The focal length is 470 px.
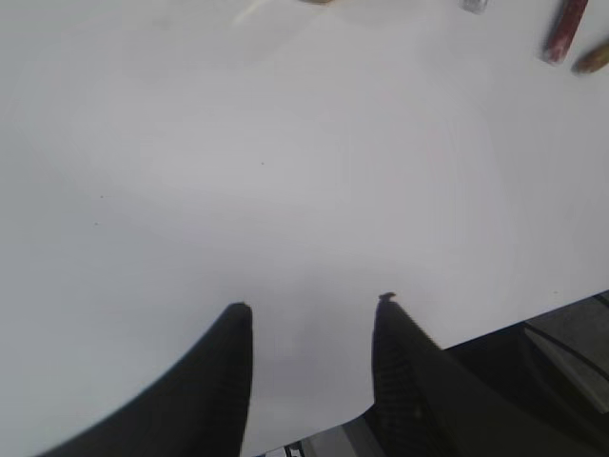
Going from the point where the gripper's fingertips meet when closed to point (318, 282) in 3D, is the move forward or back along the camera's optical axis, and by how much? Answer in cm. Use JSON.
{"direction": "forward", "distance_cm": 19.2}

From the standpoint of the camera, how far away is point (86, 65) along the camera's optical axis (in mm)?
289

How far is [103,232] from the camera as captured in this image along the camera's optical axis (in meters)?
0.292

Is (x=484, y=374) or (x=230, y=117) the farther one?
(x=484, y=374)

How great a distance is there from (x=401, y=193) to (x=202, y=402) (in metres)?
0.262

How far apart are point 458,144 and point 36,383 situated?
31.2cm

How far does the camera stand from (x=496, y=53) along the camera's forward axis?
0.328 m

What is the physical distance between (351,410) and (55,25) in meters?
0.309

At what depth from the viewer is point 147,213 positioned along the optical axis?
0.971 feet

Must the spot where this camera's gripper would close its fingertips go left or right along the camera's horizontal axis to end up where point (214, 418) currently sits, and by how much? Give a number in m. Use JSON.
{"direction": "left", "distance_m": 0.017}

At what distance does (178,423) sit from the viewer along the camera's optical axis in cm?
6.9

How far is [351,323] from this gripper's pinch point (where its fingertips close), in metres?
0.203

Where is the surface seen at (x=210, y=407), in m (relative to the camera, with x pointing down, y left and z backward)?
(0.032, 0.015, -0.077)

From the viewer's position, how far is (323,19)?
1.017 feet

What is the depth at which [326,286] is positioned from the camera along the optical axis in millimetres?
314

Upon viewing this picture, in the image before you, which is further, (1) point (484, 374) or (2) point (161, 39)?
(1) point (484, 374)

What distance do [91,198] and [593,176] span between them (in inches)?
13.55

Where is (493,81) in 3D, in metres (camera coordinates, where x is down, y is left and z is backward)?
(-0.092, -0.131, -0.328)

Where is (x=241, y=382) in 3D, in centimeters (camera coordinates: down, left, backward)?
(3.7, 1.4, -10.4)

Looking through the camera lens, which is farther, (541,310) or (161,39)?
(541,310)

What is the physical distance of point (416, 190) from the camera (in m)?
0.322

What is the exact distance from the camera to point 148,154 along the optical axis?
0.296m

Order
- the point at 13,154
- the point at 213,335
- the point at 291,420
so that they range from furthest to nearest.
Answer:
the point at 291,420 > the point at 13,154 > the point at 213,335

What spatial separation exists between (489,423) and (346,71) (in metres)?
0.275

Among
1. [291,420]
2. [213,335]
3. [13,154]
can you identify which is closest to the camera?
[213,335]

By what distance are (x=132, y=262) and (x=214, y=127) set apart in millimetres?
100

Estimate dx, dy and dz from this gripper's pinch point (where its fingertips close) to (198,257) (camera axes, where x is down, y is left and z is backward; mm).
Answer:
(-3, 71, -181)
